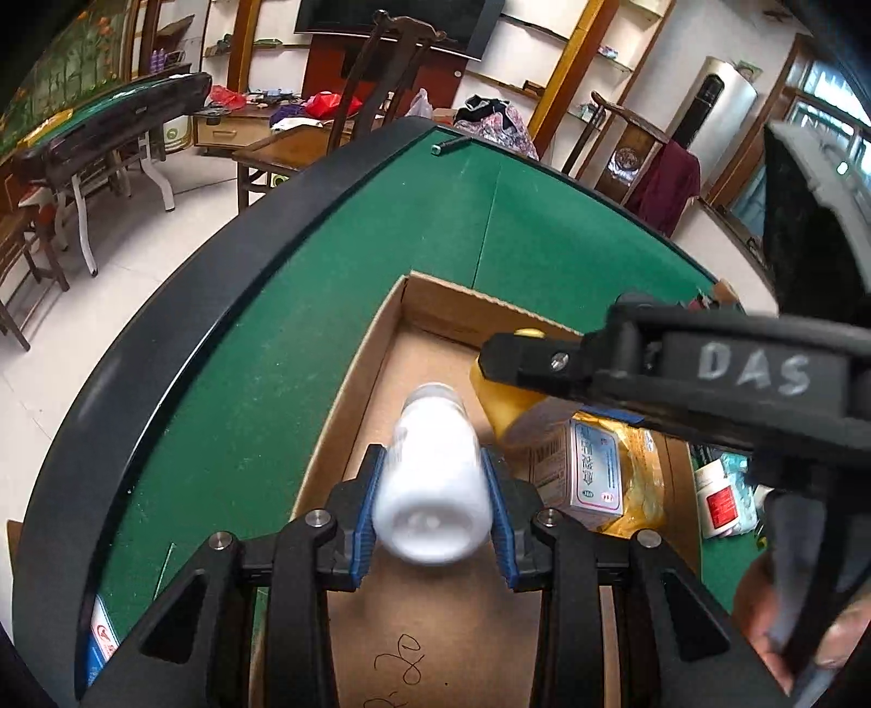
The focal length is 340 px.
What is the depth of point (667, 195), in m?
0.89
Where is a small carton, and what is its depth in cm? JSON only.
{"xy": [576, 465], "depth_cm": 13.1}
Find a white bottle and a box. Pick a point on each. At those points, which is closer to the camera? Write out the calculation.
White bottle: pixel (430, 512), depth: about 8.4 cm
Box: pixel (422, 638), depth: about 10.5 cm
Compare the depths: 8.4 < 10.5
Answer: white bottle
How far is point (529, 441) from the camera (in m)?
0.15
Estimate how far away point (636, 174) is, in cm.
94.0
